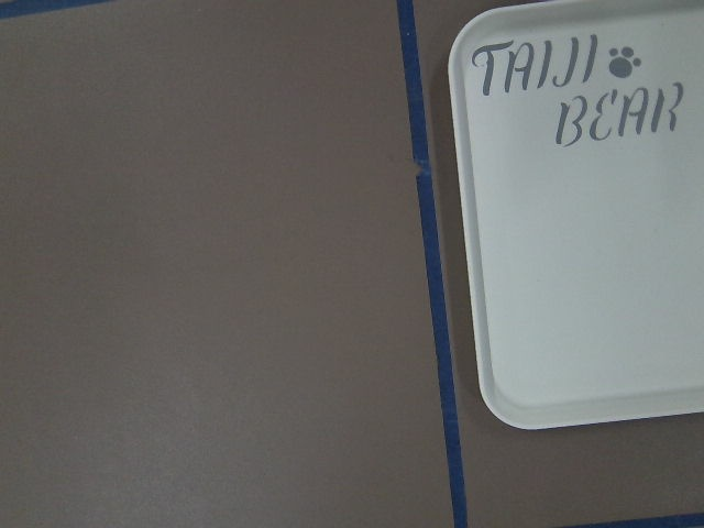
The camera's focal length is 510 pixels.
Please tell me the depth of point <667, 274> as seen from the camera. Use a full sentence.

In this image, the depth of point <667, 274> is roughly 332 mm.

Say how far point <524, 311> is from point <667, 274>. Use a full sentence.

Point <524, 311> and point <667, 274> sit about 95 mm from each other.

Could you work out the distance between point <42, 385> and point <616, 345>? Use a full sentence.

A straight line from point <42, 385> to point <616, 345> would be 395 mm long.

Checking: how far is point <58, 487> from my camera right now? Use a full sentence.

Seen from the camera, point <58, 487> lies at a depth of 367 mm.

What's the distance from my viewpoint to point <524, 311>? Use a full sentence.

Looking through the camera, point <524, 311> is about 338 mm away.

